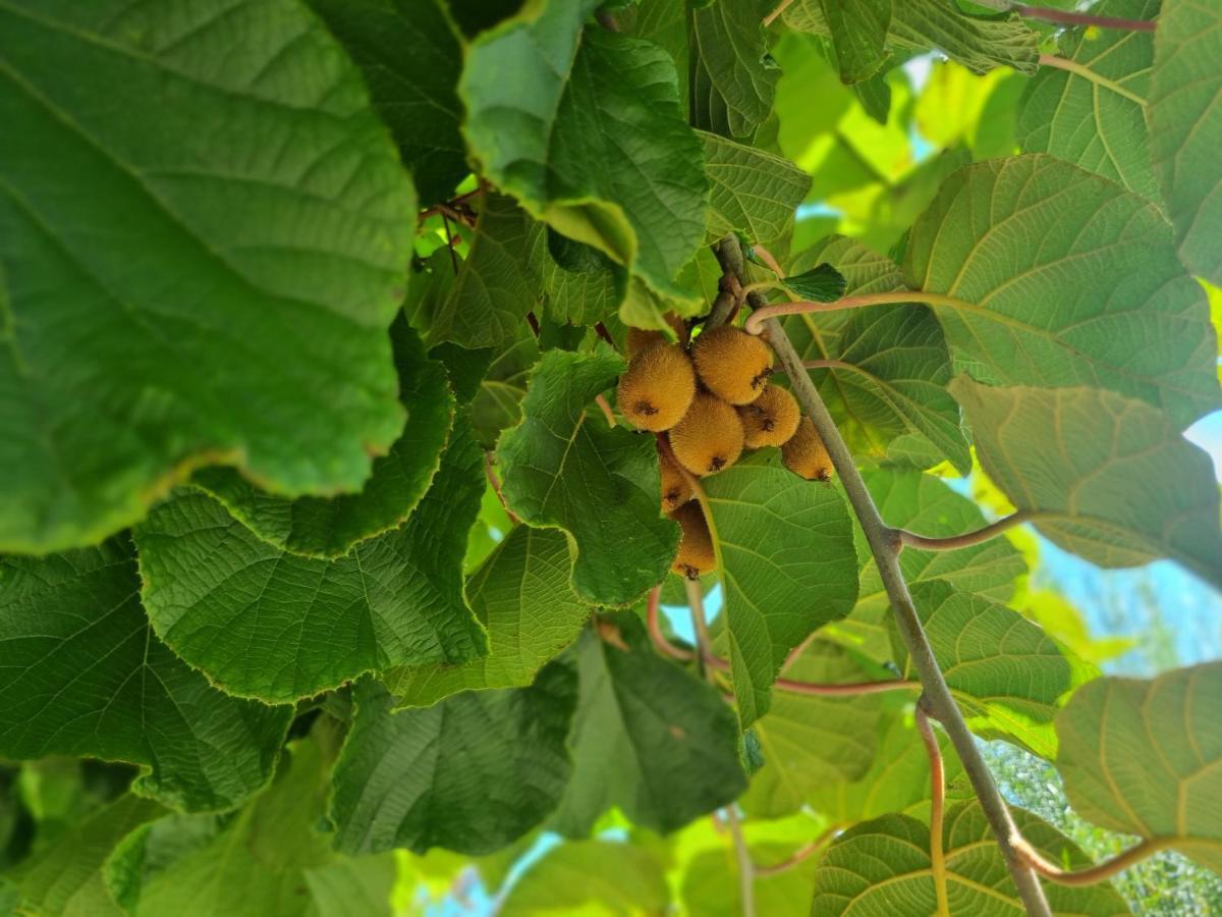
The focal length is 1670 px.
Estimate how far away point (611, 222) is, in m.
0.74
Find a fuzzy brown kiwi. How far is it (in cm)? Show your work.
Position in the image: (658, 387)
Opposite edges: (637, 428), (677, 344)
Size in pixels = sqrt((677 - 637)^2 + (428 - 344)^2) = 93 px
Actual size ≈ 5.2 cm
Distance = focal length * actual size / size in pixels = 1670 * 5.2 / 93 = 93.4 cm
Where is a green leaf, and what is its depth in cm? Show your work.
Position in the image: (310, 597)
Opposite edges: (148, 611), (460, 575)
Size in pixels = sqrt((460 - 148)^2 + (611 - 575)^2) = 314 px
Actual size ≈ 16.7 cm
Distance = focal length * actual size / size in pixels = 1670 * 16.7 / 314 = 88.8 cm
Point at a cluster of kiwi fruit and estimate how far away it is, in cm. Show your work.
Position in the image: (711, 420)
Opposite edges: (684, 326), (716, 563)
Size in pixels = sqrt((716 - 684)^2 + (563 - 326)^2) = 239 px
Actual size ≈ 13.8 cm
Distance = focal length * actual size / size in pixels = 1670 * 13.8 / 239 = 96.4 cm
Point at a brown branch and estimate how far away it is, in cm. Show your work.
Position in the image: (963, 537)
Opposite edges: (900, 546), (1035, 515)
Size in pixels = sqrt((1035 - 900)^2 + (546 - 515)^2) = 139 px
Actual size ≈ 7.8 cm
Distance = focal length * actual size / size in pixels = 1670 * 7.8 / 139 = 93.7 cm
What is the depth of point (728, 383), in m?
0.95
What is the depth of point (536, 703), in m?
1.18
